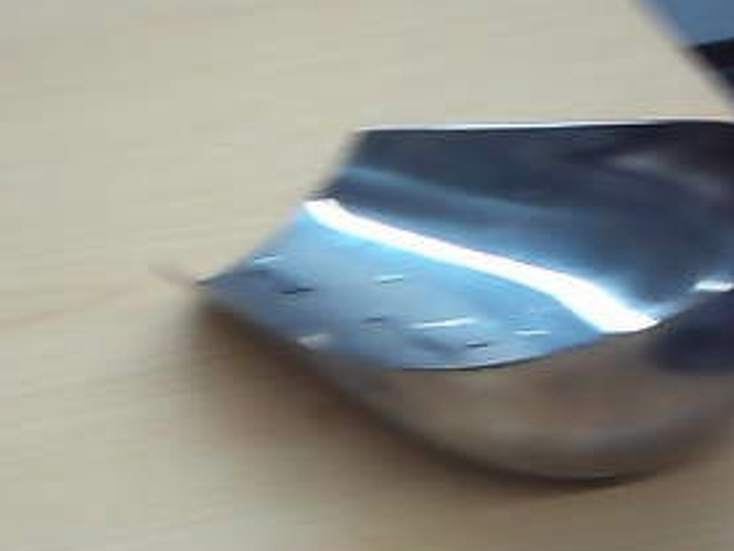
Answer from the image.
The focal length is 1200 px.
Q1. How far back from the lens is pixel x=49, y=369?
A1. I'd estimate 33.2 centimeters.

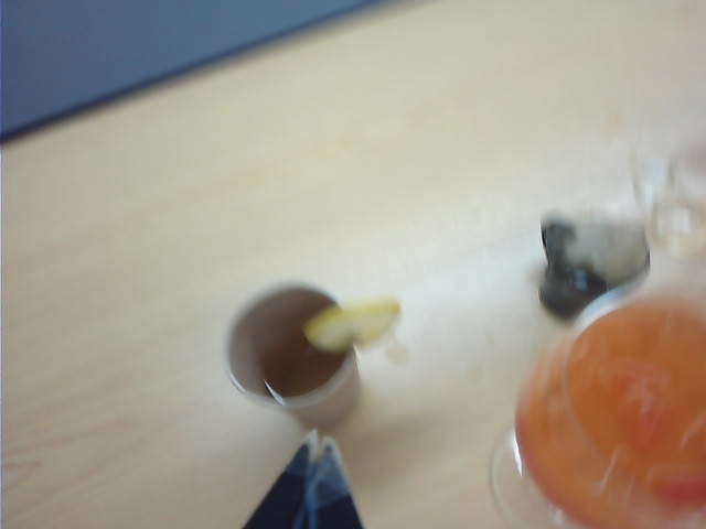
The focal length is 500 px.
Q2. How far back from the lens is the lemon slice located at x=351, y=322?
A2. I'd estimate 26.2 centimeters.

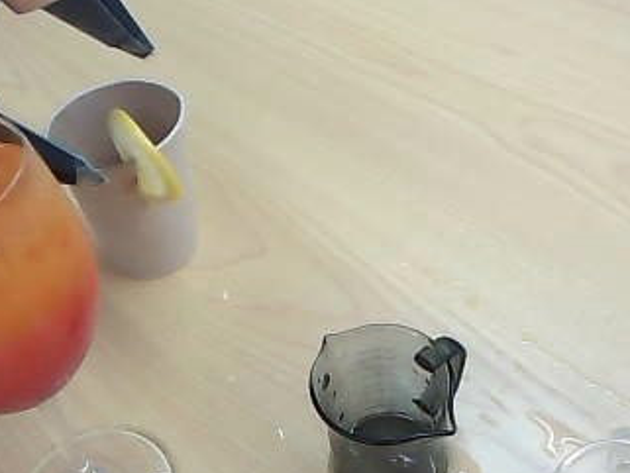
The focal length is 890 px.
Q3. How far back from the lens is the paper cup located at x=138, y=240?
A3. I'd estimate 47.8 centimeters.

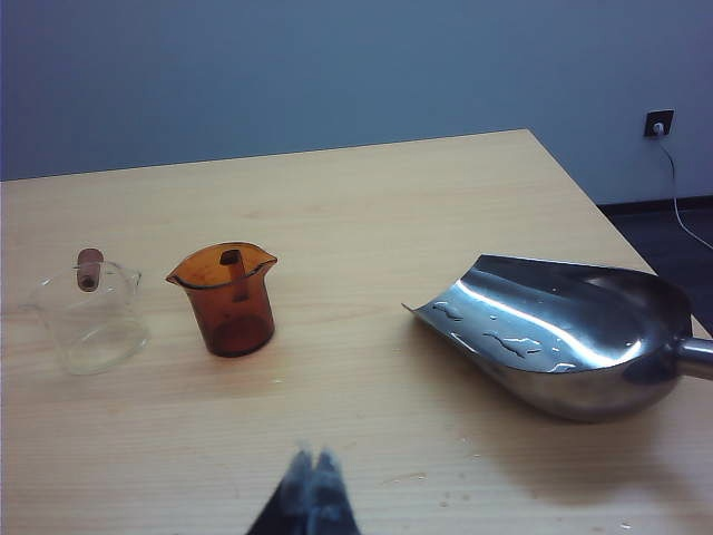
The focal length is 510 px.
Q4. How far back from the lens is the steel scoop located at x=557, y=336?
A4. I'd estimate 32.1 centimeters.

